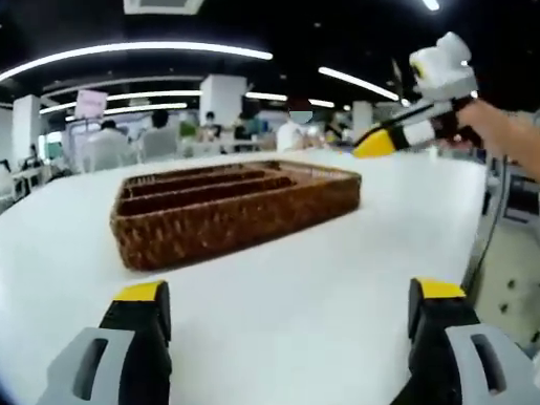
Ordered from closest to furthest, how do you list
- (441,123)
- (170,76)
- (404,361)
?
(404,361)
(441,123)
(170,76)

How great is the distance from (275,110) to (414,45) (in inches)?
124.36

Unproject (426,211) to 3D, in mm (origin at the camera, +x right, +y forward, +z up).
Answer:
(253, 297, -18)

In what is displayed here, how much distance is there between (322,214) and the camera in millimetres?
290

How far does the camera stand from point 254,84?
166.26 inches

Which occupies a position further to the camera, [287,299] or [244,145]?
[244,145]

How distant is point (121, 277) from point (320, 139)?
152.2 centimetres

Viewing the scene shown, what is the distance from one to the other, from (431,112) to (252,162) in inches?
15.17

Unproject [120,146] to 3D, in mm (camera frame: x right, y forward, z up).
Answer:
(-1523, 1816, 538)

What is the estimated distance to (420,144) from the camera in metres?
0.192

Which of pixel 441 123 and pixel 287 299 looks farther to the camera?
pixel 441 123

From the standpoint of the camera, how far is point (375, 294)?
144mm

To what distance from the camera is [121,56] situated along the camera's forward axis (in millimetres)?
2755

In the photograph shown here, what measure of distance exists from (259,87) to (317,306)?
15.837 feet

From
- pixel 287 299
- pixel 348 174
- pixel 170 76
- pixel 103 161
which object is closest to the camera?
pixel 287 299

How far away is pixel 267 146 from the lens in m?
3.166

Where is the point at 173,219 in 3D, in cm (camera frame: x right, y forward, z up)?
(-8.7, 18.6, -1.6)

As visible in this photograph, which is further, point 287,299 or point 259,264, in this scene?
point 259,264

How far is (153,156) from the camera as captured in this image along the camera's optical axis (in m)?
2.137

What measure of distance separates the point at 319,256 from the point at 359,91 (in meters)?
5.427

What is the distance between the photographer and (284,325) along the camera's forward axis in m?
0.124

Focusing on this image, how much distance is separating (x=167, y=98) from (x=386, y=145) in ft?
17.894

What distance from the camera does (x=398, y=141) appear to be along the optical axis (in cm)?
20.3
